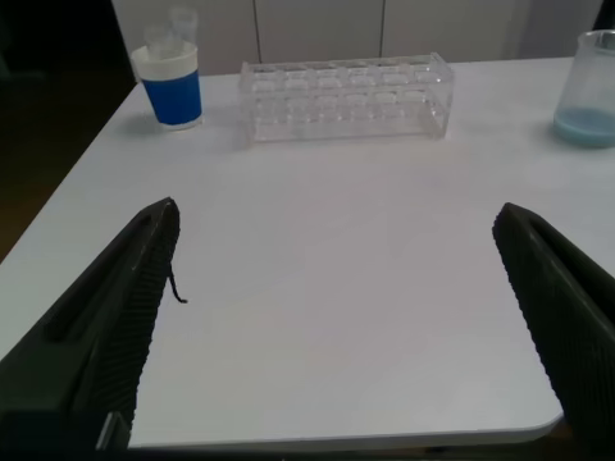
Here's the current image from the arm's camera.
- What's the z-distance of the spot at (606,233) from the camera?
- The spot at (606,233) sits 35.9 cm from the camera.
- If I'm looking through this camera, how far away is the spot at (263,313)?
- The image puts the spot at (263,313) at a depth of 30.7 cm.
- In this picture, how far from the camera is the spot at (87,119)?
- The depth of the spot at (87,119) is 229.4 cm.
